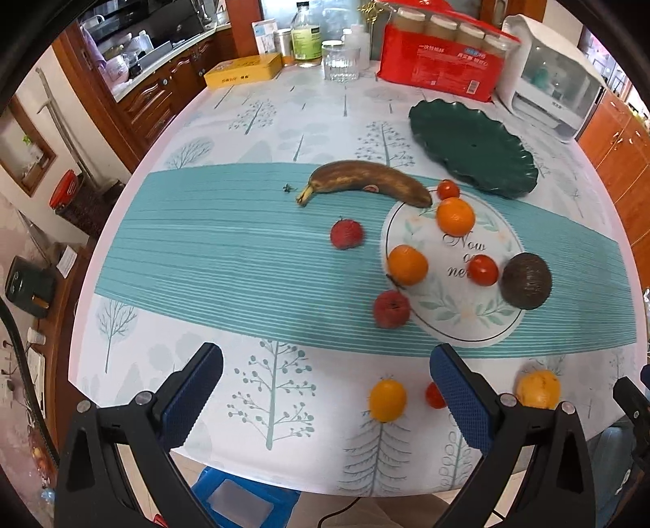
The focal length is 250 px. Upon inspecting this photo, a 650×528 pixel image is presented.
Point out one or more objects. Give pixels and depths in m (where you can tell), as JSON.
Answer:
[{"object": "brown banana", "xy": [366, 182], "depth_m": 0.268}, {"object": "blue stool", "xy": [243, 504]}, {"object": "glass", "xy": [340, 61]}, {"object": "yellow box", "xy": [243, 71], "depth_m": 0.424}, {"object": "small orange", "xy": [387, 399], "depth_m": 0.177}]

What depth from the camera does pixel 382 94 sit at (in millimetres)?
398

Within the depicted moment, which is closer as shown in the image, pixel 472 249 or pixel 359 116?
pixel 472 249

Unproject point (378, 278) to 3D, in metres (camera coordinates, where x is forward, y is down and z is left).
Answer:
(0.246, 0.004, -0.055)

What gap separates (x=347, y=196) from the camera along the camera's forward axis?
28.8 cm

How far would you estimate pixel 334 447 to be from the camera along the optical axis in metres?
0.186

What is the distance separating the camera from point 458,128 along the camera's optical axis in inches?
13.29

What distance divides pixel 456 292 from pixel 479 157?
0.803 ft

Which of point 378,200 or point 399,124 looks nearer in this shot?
point 378,200

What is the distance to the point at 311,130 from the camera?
34.5cm

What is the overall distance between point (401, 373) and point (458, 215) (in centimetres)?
17.3

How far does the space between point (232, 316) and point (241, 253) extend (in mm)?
71

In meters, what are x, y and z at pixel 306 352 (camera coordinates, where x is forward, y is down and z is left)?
(0.222, 0.071, 0.016)

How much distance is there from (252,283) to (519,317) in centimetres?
30.4

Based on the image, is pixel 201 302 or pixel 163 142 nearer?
pixel 201 302

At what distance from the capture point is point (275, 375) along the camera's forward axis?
214 millimetres

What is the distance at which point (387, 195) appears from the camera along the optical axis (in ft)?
0.943

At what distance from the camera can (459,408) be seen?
0.255 ft
